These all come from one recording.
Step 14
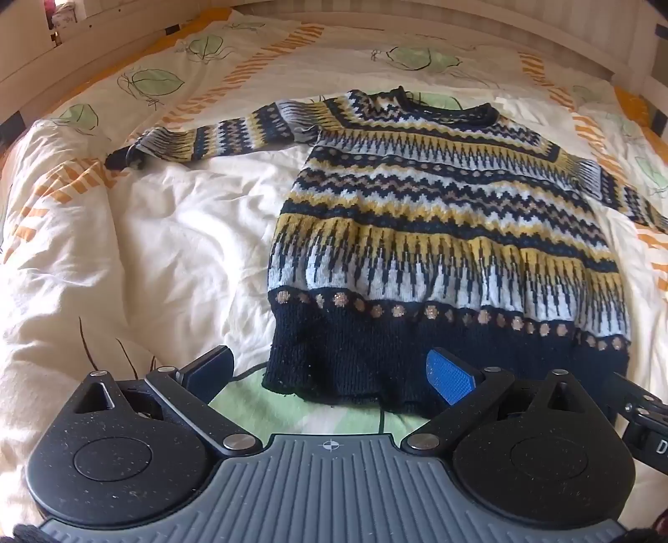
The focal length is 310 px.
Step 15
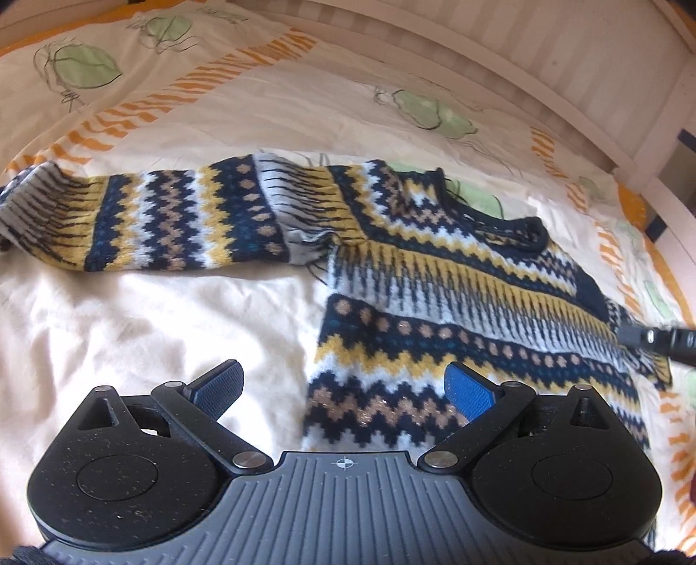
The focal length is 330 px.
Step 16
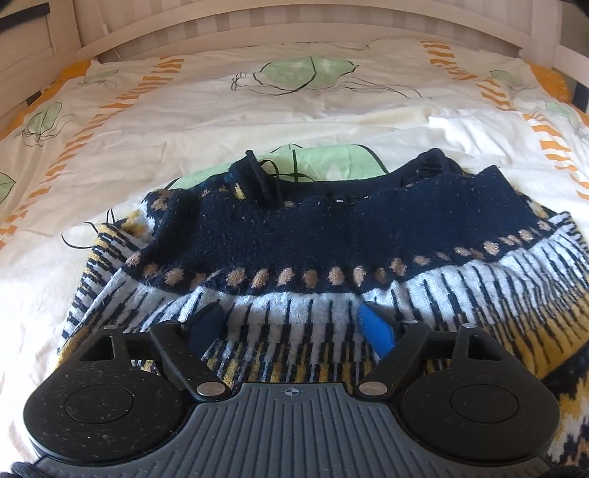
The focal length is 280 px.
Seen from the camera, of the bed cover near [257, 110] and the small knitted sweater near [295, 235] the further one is the bed cover.
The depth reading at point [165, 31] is 67.9 cm.
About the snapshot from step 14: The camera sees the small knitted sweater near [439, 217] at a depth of 28.4 cm.
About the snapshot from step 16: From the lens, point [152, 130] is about 34.4 cm away.
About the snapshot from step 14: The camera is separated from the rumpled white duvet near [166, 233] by 27.7 cm.
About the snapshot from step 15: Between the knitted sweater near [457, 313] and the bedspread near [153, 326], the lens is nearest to the bedspread.
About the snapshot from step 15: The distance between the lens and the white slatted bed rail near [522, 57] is 75.7 cm.
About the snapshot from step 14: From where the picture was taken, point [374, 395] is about 17.8 cm away.
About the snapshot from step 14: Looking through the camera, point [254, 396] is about 19.2 cm away.
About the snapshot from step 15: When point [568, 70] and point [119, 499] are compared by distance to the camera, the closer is point [119, 499].
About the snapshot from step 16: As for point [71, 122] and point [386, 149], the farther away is point [71, 122].
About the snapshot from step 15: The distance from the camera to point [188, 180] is 23.9 cm.
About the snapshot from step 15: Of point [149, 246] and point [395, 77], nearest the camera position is point [149, 246].
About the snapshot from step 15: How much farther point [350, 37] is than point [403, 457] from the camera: 75.8 cm.
